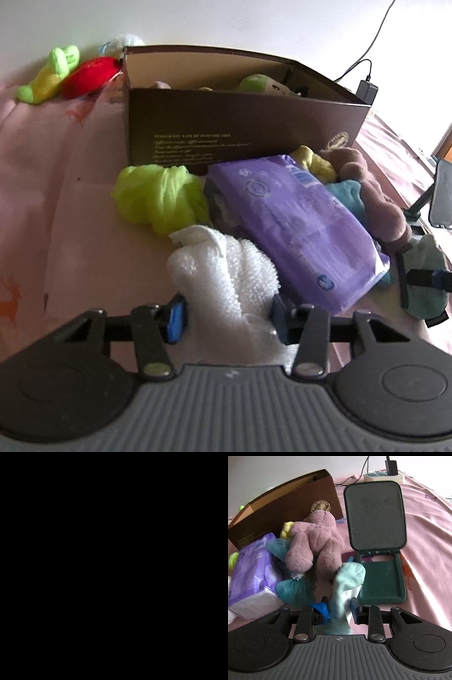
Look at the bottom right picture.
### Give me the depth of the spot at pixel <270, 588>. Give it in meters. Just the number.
0.158

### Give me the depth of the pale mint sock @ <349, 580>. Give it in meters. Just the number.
0.138

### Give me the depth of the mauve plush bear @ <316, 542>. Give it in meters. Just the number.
0.198

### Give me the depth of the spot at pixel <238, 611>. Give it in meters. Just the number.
0.155

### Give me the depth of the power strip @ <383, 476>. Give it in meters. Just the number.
0.392

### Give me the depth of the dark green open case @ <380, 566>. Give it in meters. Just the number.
0.192

